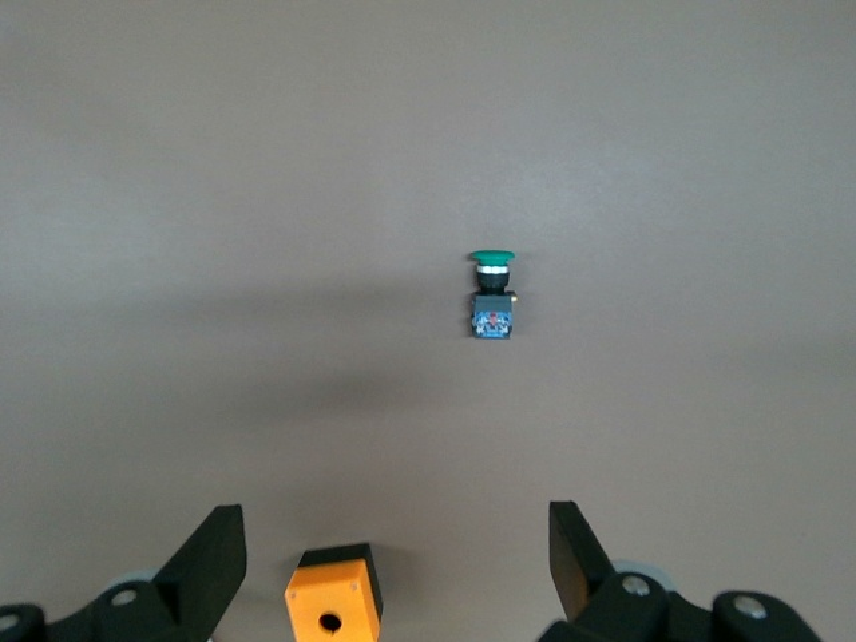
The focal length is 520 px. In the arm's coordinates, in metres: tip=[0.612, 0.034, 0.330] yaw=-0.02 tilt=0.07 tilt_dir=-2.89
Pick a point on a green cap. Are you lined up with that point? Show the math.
Green cap: at (488, 257)
Spot straight below the gripper: (440, 338)
Error right in the image ≈ 0.044 m
Error up in the image ≈ 0.076 m
Image right, in the arm's axes = (cos(yaw), sin(yaw)) = (cos(-0.02), sin(-0.02)) = (1.000, -0.020)
Image up, in the arm's axes = (-sin(yaw), cos(yaw)) = (0.020, 1.000)
Move = error right · image right + error up · image up = 0.044 · (1.000, -0.020) + 0.076 · (0.020, 1.000) = (0.046, 0.075) m
Target = tip + move = (0.612, 0.034) + (0.046, 0.075) = (0.658, 0.109) m
Distance to move = √(0.046² + 0.075²) = 0.088 m
Lined up (within 0.02 m)? 0.088 ≥ 0.02, so no
